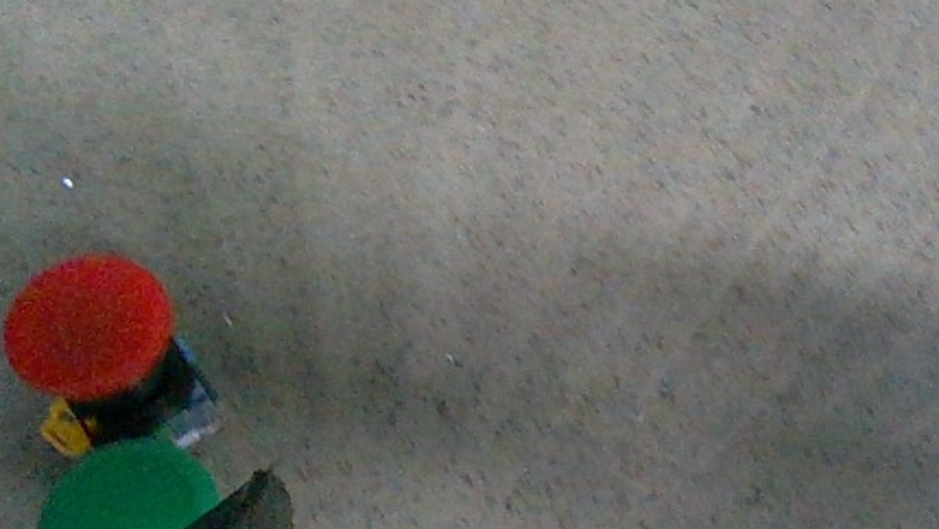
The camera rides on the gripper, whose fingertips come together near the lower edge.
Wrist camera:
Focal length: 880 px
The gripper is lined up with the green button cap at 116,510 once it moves 98 mm left and 51 mm down.
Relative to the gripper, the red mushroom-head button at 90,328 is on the left.
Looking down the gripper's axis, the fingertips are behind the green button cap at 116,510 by 56 mm.
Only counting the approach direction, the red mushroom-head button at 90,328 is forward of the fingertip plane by 82 mm.
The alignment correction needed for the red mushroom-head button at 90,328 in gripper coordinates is 109 mm left and 24 mm down.
